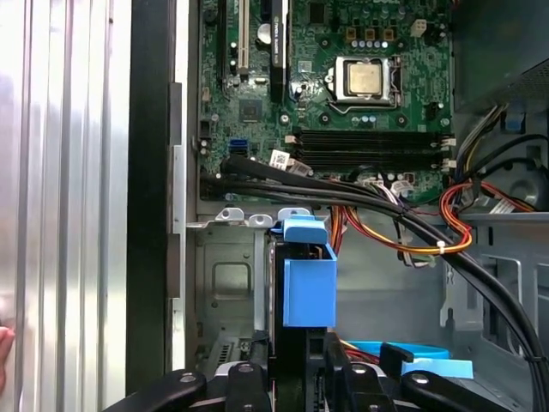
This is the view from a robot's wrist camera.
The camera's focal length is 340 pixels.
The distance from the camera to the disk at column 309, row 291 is 126 mm.
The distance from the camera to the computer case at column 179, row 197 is 169 mm.
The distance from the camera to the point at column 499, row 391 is 263 mm.
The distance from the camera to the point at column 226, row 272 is 331 mm.
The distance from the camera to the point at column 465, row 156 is 320 mm.
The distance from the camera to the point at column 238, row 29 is 321 mm.
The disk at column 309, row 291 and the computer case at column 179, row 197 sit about 82 mm from each other.
